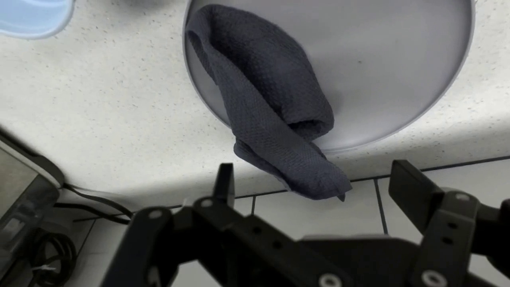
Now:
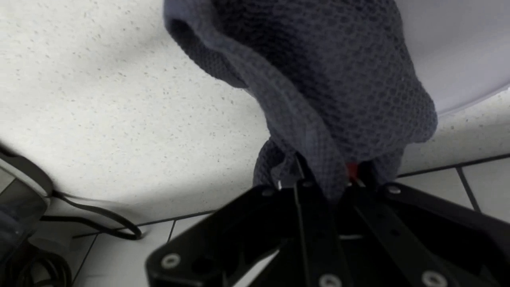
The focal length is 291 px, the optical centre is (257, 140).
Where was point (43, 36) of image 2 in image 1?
[79, 78]
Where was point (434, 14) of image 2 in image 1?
[345, 89]
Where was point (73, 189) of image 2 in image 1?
[81, 182]
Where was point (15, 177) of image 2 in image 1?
[38, 173]
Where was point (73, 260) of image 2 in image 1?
[75, 240]
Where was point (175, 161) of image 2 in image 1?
[169, 165]
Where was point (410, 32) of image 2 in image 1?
[332, 97]
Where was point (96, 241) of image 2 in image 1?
[95, 225]
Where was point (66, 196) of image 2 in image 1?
[74, 187]
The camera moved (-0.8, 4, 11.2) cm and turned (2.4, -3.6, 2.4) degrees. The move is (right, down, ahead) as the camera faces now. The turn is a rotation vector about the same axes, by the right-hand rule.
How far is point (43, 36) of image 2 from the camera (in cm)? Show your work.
Match in image 1: (79, 78)
Lens distortion: small
With the camera's turn undone = (79, 78) rotated by (-2.4, 3.6, -2.4) degrees = (102, 99)
Shift in y = 99 - 36 = 63 px
Pixels from centre = 99 - 140 = -41 px
Depth = (focal length · move down - pixels from centre · move ahead) / shift = (291 · 4 - (-41) · 11.2) / 63 = (1164 - (-459.2)) / 63 = 1623.2 / 63 = 25.8 cm
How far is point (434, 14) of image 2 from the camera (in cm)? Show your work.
Match in image 1: (345, 89)
Lens distortion: small
With the camera's turn undone = (345, 89) rotated by (-2.4, 3.6, -2.4) degrees = (363, 96)
Shift in y = 96 - 14 = 82 px
Pixels from centre = 96 - 140 = -44 px
Depth = (focal length · move down - pixels from centre · move ahead) / shift = (291 · 4 - (-44) · 11.2) / 82 = (1164 - (-492.8)) / 82 = 1656.8 / 82 = 20.2 cm
